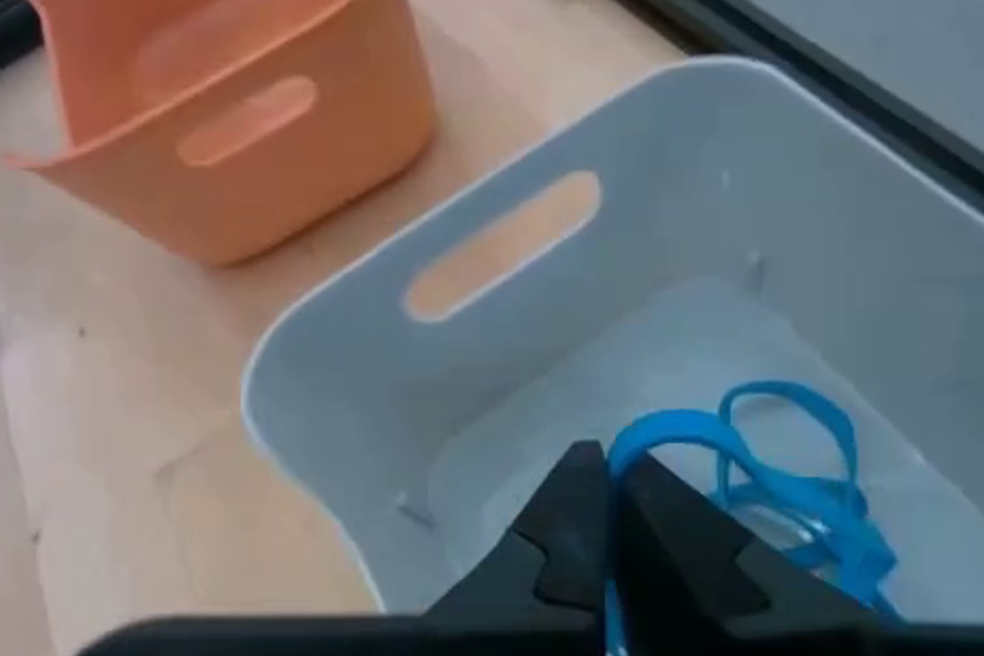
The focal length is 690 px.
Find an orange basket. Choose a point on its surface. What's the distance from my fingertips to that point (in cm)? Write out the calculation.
Where the fingertips would meet: at (617, 471), depth ≈ 10.9 cm
Orange basket: at (241, 75), depth ≈ 20.6 cm
Forward = object depth - fingertip depth = 20.6 - 10.9 = 9.7 cm
Right of the fingertips ≈ -10.3 cm
Down from the fingertips ≈ -10.2 cm
Distance = sqrt(forward^2 + right^2 + down^2) = sqrt(9.7^2 + (-10.3)^2 + (-10.2)^2) = 17.4 cm
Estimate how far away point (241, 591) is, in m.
0.214
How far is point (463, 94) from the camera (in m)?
0.297
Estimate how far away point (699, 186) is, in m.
0.188
